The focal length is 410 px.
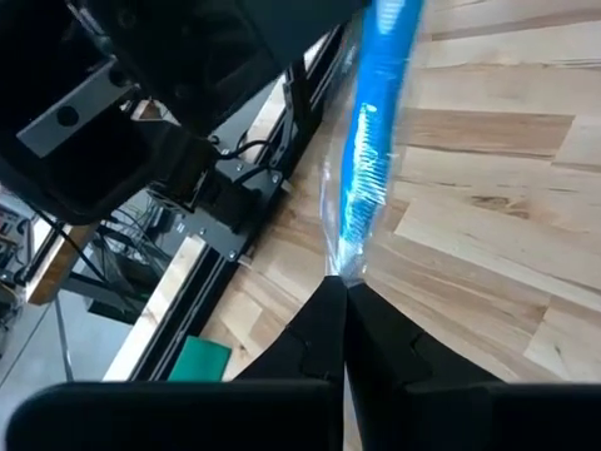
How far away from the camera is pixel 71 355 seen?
323.1 centimetres

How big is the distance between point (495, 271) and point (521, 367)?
0.069 metres

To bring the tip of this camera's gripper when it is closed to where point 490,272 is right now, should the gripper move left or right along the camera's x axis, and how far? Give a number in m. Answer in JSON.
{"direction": "right", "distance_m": 0.125}

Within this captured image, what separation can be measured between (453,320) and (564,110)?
18.2 cm

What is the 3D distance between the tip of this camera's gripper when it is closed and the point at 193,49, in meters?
0.091

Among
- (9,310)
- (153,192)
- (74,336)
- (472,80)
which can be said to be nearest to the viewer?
(472,80)

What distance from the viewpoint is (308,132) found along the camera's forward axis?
54.0 centimetres

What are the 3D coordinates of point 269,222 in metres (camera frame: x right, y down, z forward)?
(-0.039, -0.004, 0.524)

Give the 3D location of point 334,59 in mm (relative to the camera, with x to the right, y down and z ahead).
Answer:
(48, -230, 561)

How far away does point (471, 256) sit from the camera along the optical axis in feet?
1.006

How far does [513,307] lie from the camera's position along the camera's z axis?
26.7 centimetres

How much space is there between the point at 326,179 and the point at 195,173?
0.494 ft

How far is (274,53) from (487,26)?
1.252 ft

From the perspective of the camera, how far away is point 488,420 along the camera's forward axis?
0.116 ft

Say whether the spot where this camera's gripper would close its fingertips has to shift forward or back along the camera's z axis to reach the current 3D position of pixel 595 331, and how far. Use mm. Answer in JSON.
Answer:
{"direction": "forward", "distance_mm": 120}

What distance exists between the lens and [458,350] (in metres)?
0.281

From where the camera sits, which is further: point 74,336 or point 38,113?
point 74,336

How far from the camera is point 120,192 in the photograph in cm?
14.7

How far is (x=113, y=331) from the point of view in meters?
2.874

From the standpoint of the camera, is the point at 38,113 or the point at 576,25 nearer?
the point at 38,113

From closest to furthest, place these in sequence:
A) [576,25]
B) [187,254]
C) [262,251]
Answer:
[576,25] → [262,251] → [187,254]

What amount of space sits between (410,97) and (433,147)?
0.088m

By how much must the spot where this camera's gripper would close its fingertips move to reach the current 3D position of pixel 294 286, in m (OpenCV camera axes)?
(-0.020, 0.045, 0.327)

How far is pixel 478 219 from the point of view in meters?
0.315

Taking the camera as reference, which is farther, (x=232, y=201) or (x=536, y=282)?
(x=232, y=201)

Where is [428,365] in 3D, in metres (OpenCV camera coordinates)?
(0.020, 0.022, 0.062)

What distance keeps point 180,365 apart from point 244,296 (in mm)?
109
